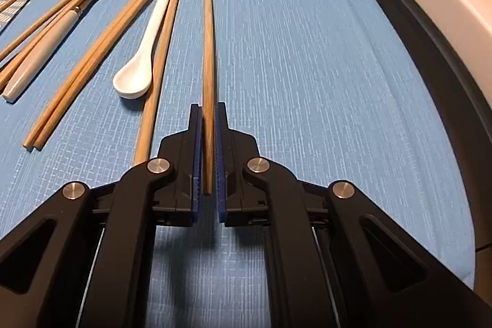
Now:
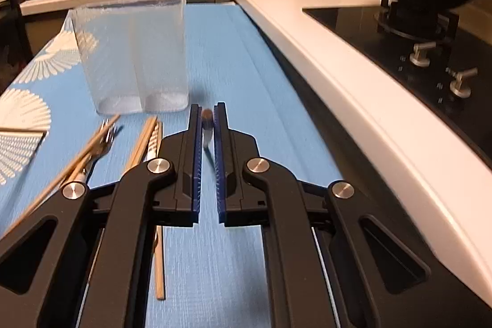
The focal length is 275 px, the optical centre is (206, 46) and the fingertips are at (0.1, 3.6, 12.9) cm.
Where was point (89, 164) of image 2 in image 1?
[87, 1]
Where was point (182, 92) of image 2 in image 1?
out of view
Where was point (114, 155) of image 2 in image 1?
out of view
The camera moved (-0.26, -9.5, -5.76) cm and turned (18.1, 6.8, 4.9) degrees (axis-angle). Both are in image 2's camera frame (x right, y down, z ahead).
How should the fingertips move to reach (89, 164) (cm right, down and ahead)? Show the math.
Same point in image 1: (87, 1)
Lens distortion: too large to triangulate
Depth ≈ 28.2 cm
Right of the camera ≈ -13.9 cm
Down from the camera ≈ 13.9 cm
From the fingertips = (right, down, depth) − fingertips = (-13.9, 13.9, 28.2) − (0.1, 3.6, 12.9) = (-14.0, 10.3, 15.3) cm
Would the fingertips close on that exact spot? no
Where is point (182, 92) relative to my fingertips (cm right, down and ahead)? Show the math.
Same point in image 1: out of view, so can't triangulate
Depth ≈ 38.2 cm
Right of the camera = (x − centre x) × depth ÷ focal length = (182 − 206) × 38.2 ÷ 275 = -3.3 cm
Down from the camera = (y − centre y) × depth ÷ focal length = (92 − 46) × 38.2 ÷ 275 = 6.4 cm
From the fingertips = (right, down, depth) − fingertips = (-3.3, 6.4, 38.2) − (0.1, 3.6, 12.9) = (-3.4, 2.8, 25.3) cm
Would the fingertips close on that exact spot? no
